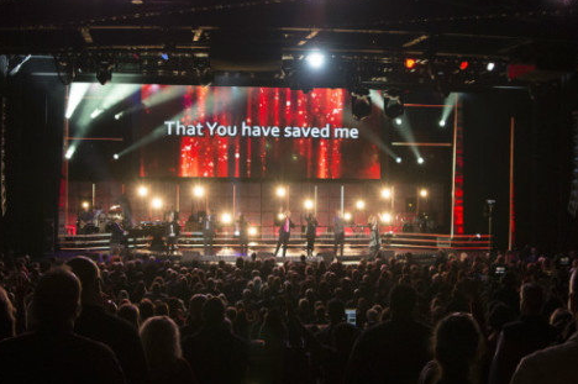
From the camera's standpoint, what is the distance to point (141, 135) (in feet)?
77.4

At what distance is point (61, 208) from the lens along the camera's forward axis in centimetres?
2388

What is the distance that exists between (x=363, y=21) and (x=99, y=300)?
23.0 feet

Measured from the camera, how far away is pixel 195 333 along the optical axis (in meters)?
4.42

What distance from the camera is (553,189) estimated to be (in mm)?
21009

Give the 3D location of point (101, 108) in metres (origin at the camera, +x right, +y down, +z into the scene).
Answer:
(-6.64, -2.98, 23.86)

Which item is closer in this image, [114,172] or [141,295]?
[141,295]

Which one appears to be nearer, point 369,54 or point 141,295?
point 141,295

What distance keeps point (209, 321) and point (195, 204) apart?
2276 centimetres

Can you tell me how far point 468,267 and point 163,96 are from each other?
13912 millimetres

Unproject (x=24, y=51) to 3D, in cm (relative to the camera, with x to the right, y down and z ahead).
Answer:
(-435, -231, 1100)

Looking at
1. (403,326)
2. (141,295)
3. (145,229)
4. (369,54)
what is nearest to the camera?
(403,326)

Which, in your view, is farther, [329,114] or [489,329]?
[329,114]

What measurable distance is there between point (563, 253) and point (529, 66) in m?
8.83

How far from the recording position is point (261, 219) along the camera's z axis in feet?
89.5

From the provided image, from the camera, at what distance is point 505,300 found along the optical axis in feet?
23.5

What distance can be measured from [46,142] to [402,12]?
1323 centimetres

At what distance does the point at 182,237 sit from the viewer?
24147 millimetres

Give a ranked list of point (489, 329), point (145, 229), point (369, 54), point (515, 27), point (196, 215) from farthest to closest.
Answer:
1. point (196, 215)
2. point (145, 229)
3. point (369, 54)
4. point (515, 27)
5. point (489, 329)

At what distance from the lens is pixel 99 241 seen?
21.9 m

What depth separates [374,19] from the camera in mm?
9604

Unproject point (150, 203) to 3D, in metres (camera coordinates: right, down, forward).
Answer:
(-5.46, 0.43, 26.55)

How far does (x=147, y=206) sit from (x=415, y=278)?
17.5 m
